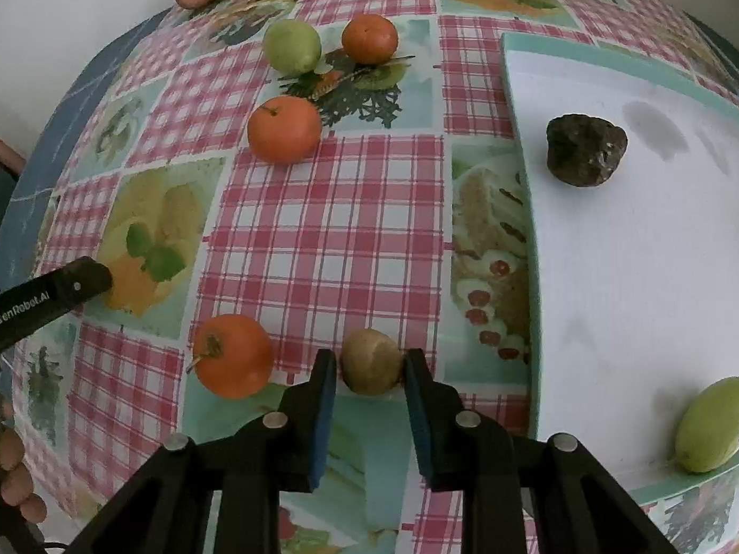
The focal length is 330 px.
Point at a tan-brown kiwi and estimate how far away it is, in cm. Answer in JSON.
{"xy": [370, 362], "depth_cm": 11.6}
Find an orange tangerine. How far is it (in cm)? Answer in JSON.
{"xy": [232, 355], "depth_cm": 11.5}
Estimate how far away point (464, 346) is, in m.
0.128
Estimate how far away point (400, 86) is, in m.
0.174
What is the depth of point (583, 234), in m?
0.127
